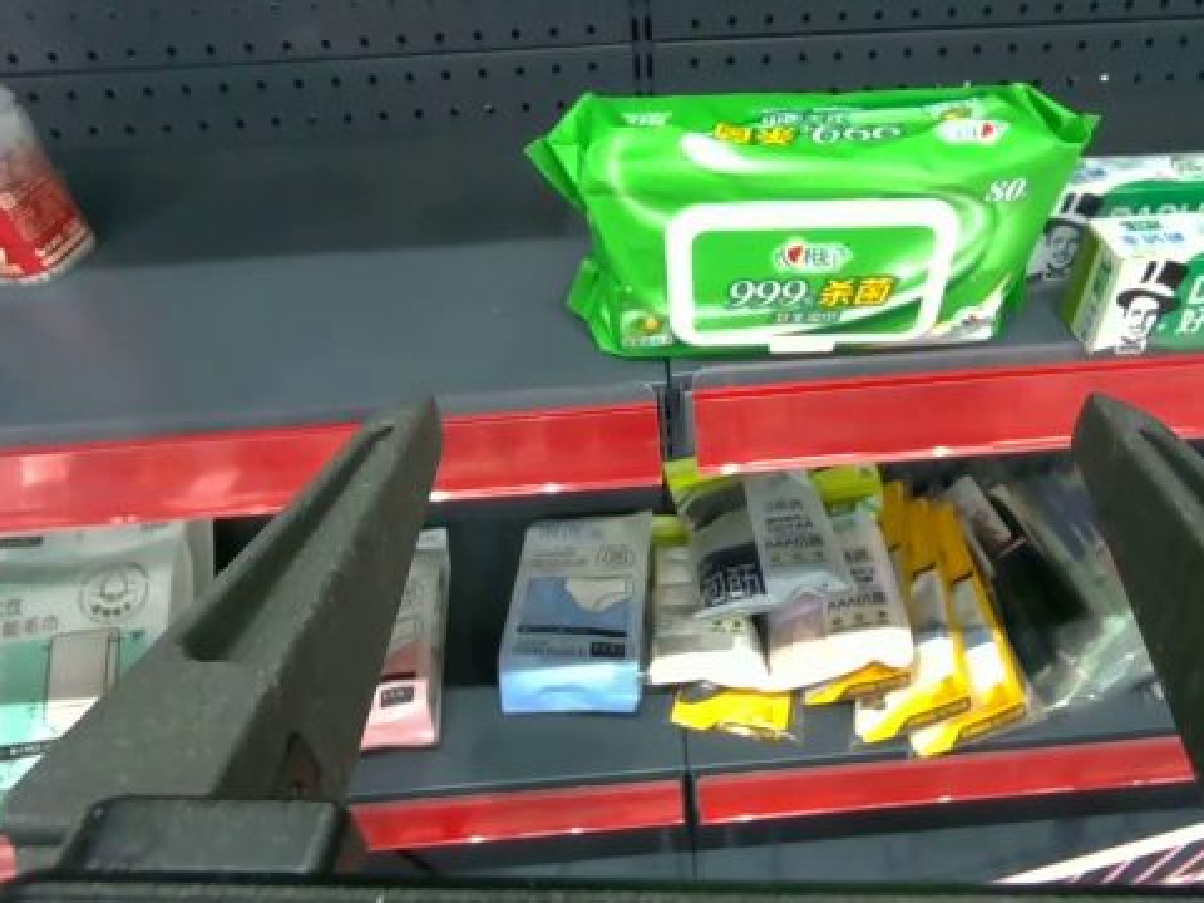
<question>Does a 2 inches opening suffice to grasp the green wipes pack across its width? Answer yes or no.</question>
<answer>no</answer>
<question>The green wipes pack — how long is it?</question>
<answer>6.1 inches</answer>
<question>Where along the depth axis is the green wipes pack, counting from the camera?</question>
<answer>10.7 inches</answer>
